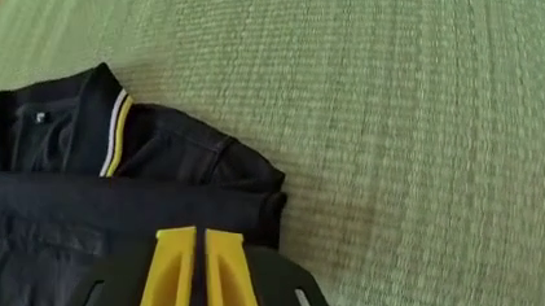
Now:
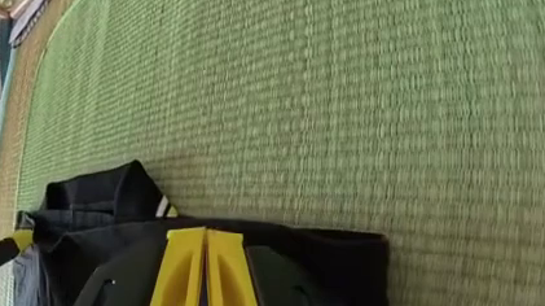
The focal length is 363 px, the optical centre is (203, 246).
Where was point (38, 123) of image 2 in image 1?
out of view
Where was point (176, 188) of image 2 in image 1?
[131, 92]
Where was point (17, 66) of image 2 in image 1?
out of view
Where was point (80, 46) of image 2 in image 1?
out of view
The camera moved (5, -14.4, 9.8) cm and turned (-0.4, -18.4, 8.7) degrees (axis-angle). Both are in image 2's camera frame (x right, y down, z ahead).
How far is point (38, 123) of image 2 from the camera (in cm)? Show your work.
Same point in image 1: out of view, so can't triangulate
Estimated depth ≈ 78.4 cm
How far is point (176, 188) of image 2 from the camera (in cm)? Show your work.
Same point in image 1: (131, 92)
Lens distortion: too large to triangulate
Estimated depth ≈ 36.3 cm
